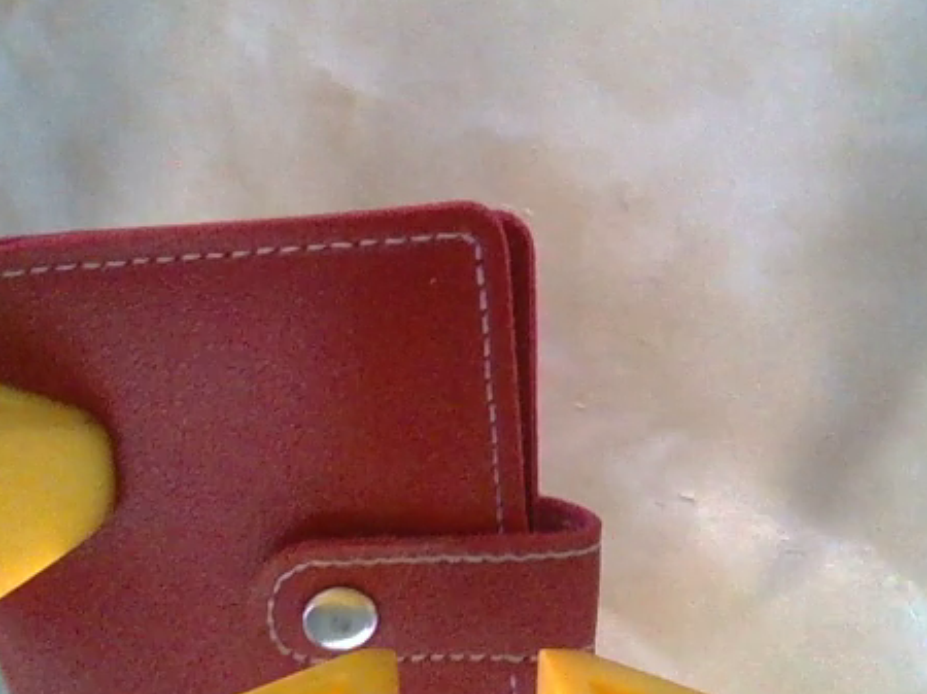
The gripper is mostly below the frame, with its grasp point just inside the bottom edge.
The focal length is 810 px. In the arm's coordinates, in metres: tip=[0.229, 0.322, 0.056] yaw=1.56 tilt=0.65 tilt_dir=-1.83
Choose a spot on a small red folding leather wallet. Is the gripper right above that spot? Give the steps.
Small red folding leather wallet: pixel (310, 386)
Going straight down, the gripper lands at: (526, 638)
Error right in the picture ≈ -0.024 m
Error up in the picture ≈ 0.032 m
Picture right, in the arm's axes = (cos(yaw), sin(yaw)) = (cos(1.56), sin(1.56)) = (0.011, 1.000)
Picture up, in the arm's axes = (-sin(yaw), cos(yaw)) = (-1.000, 0.011)
Move = error right × picture right + error up × picture up = -0.024 × (0.011, 1.000) + 0.032 × (-1.000, 0.011) = (-0.032, -0.024) m
Goal = tip + move = (0.229, 0.322) + (-0.032, -0.024) = (0.197, 0.298) m
Distance to move = √((-0.032)² + (-0.024)²) = 0.040 m
Lined up (within 0.02 m)? 0.040 ≥ 0.02, so no
